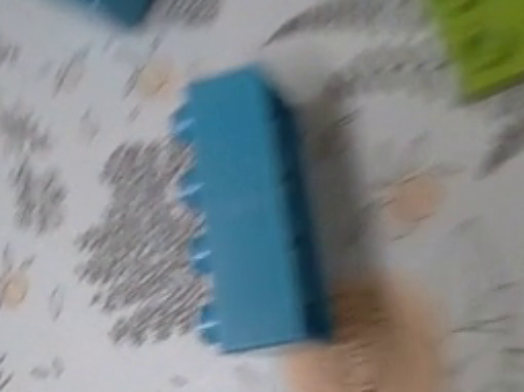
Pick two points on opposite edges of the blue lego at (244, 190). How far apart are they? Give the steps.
True size: about 6.3 cm
Endpoints: (227, 72), (268, 346)
Apparent size = sqrt((268 - 227)^2 + (346 - 72)^2) = 277 px
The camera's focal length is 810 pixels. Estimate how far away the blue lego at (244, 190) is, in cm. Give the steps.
Depth = focal length * true size / apparent size = 810 * 6.3 / 277 = 18.4 cm
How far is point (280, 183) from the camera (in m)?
0.18
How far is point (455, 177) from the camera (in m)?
0.20
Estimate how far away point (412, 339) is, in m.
0.19
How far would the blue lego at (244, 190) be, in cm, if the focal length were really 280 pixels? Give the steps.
Depth = focal length * true size / apparent size = 280 * 6.3 / 277 = 6.4 cm
